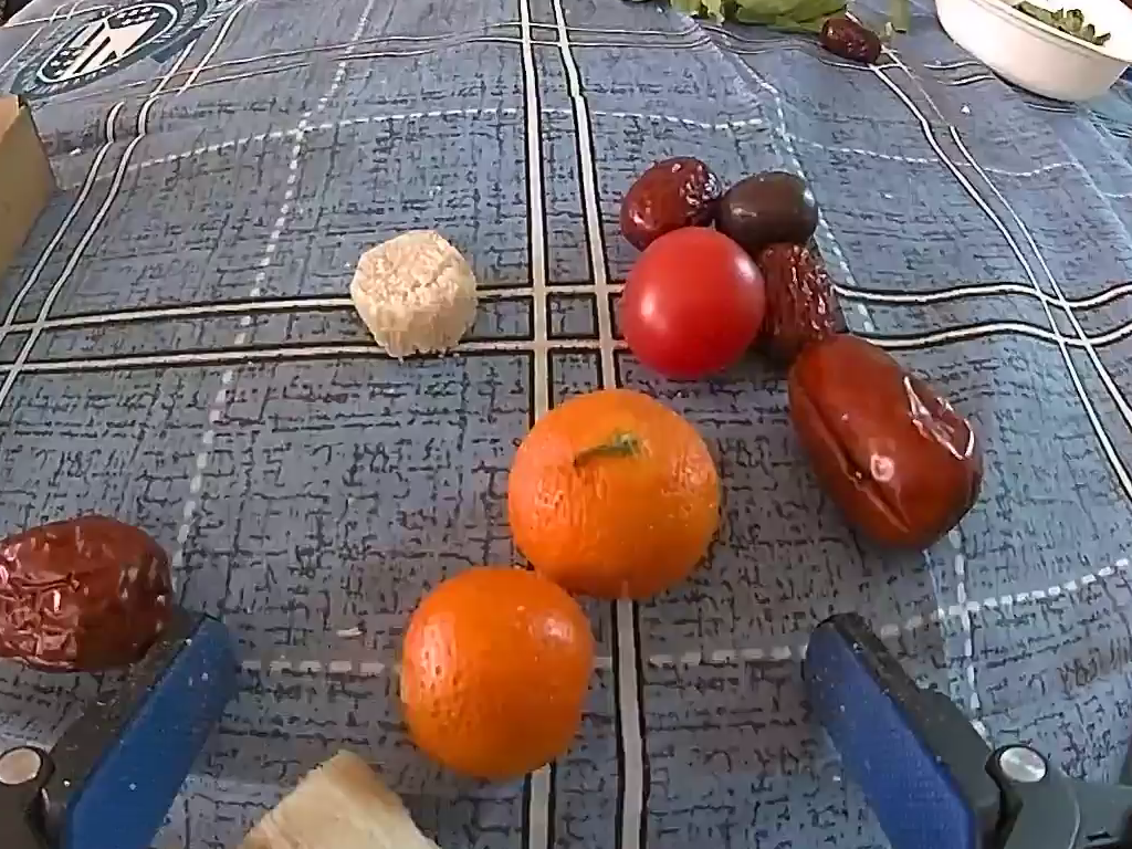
Q: An instruction says 'move ___ from the round rice cake to reach the wrinkled red date' in the camera's view. Which word would make it wrong, right or left? Format: JSON
A: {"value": "right"}
Q: When shrinking the frame from the left edge only, which survives the crop longest, the round rice cake or the red tomato at (690, 300)? Format: JSON
A: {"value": "the red tomato"}
Q: Would sliding the red tomato at (690, 300) rightward in the image start closing the horizontal gap to the wrinkled red date? Format: JSON
A: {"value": "no"}
